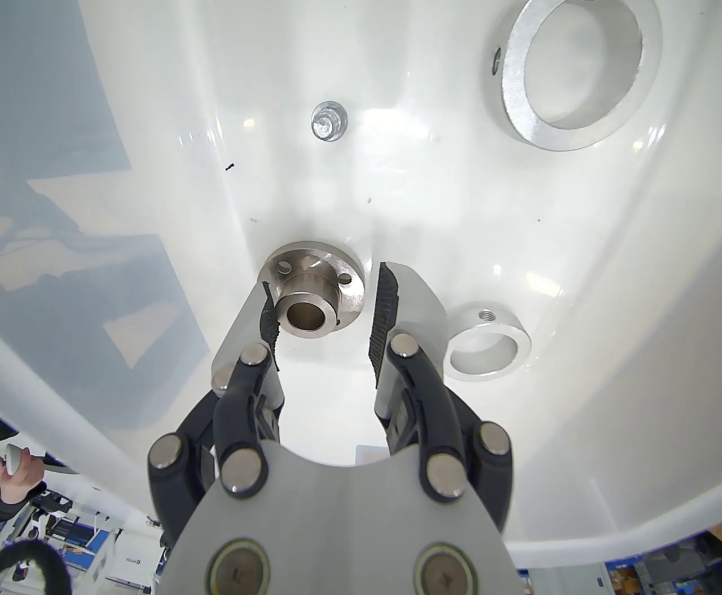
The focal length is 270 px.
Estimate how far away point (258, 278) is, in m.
0.15
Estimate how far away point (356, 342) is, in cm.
17.2
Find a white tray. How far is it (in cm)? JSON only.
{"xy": [564, 235], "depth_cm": 11.7}
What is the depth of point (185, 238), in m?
0.14
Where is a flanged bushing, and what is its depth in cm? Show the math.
Position in the image: (339, 269)
Edge pixels: (292, 243), (337, 330)
Apparent span = √((337 - 292)² + (330 - 243)²) = 98 px
Actual span ≈ 4.6 cm
Depth = focal length · actual span / apparent span = 270 · 4.6 / 98 = 12.7 cm
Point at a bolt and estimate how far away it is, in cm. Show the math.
Position in the image: (328, 120)
Edge pixels: (311, 121), (347, 121)
Apparent span = 347 - 311 = 36 px
Actual span ≈ 1.3 cm
Depth = focal length · actual span / apparent span = 270 · 1.3 / 36 = 9.8 cm
